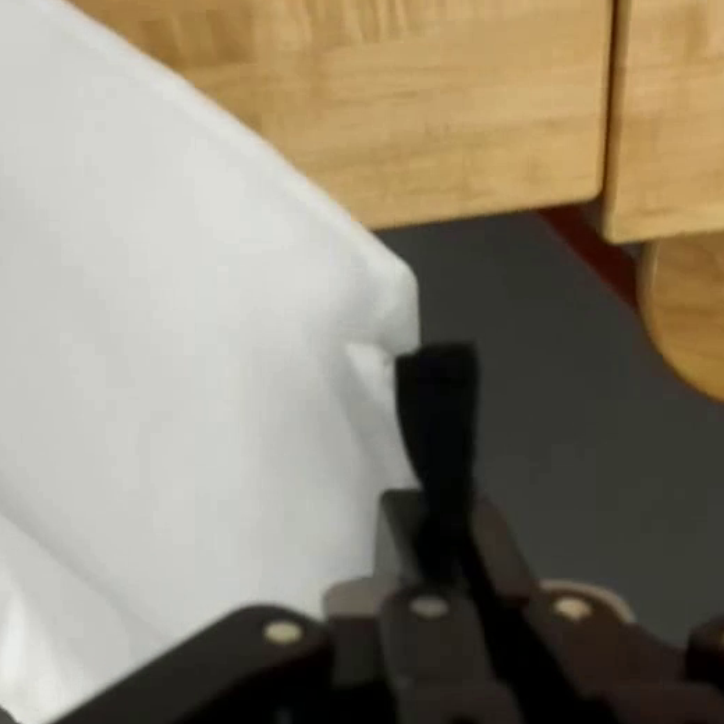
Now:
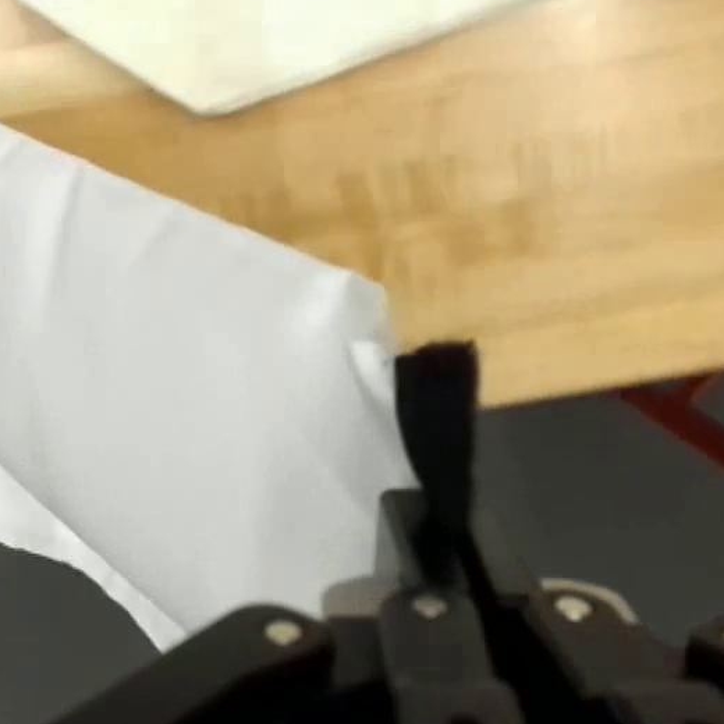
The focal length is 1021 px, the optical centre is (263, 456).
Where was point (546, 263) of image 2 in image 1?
[342, 112]
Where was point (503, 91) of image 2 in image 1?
out of view
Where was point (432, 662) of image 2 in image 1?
on the gripper
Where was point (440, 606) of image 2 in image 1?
on the gripper
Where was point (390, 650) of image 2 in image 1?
on the gripper
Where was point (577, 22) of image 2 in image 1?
out of view
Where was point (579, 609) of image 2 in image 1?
on the gripper
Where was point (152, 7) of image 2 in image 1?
out of view
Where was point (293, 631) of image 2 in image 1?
on the gripper
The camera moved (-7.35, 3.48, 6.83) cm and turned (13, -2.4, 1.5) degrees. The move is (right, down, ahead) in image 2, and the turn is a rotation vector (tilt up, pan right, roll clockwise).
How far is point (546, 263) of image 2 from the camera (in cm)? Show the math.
In image 1: (342, 112)
Lens distortion: small
Corrected for the turn = (342, 112) rotated by (-13, 2.4, -1.5) degrees = (375, 352)
Parallax in x = 375 − 546 = -171 px
Pixels from centre = 375 − 263 = 112 px
Depth = (focal length × move right − pixels from centre × move ahead) / parallax = (1021 × (-7.35) − 112 × 6.83) / (-171) = (-7504.35 − 764.96) / (-171) = -8269.31 / (-171) = 48.4 cm
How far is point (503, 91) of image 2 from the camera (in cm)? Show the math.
In image 1: out of view, so can't triangulate
Depth ≈ 45.3 cm
